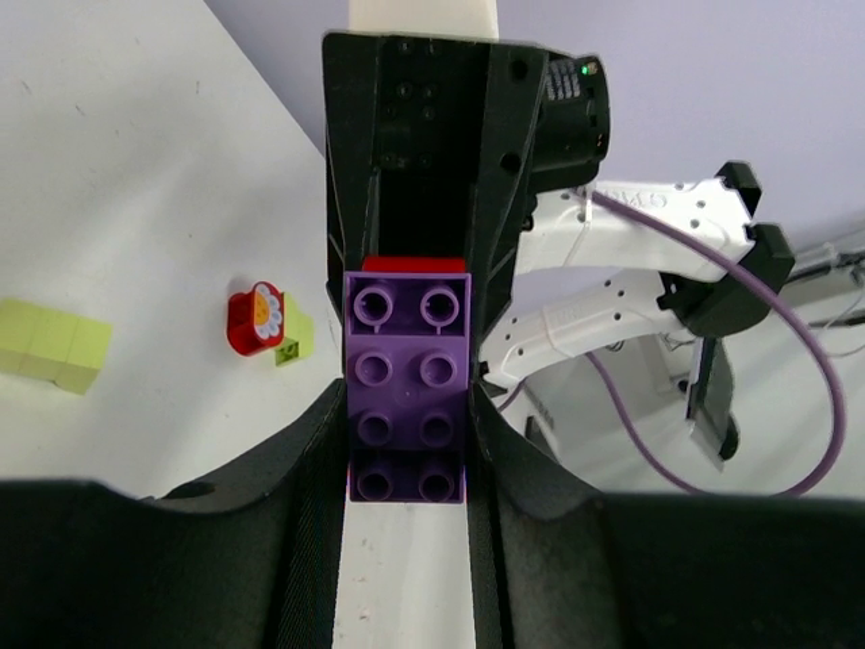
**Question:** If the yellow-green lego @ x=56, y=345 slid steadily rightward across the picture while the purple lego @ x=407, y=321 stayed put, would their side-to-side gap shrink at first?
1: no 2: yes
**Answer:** 2

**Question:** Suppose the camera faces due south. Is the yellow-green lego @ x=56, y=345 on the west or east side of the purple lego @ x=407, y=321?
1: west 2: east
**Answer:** 2

